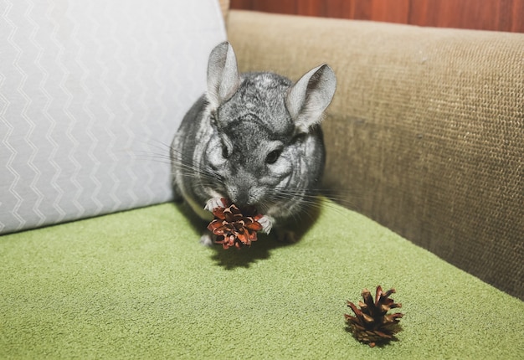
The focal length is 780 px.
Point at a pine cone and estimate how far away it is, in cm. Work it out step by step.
Pixel: (374, 318)
Endpoints: (364, 342), (391, 289)
Size in pixels = √((391 - 364)² + (342 - 289)²) = 59 px
Physical size ≈ 4.2 cm
Distance from the camera = focal length × physical size / size in pixels = 780 × 4.2 / 59 = 55.5 cm
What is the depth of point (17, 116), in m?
0.653
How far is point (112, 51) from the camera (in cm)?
69.4
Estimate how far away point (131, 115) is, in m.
0.717
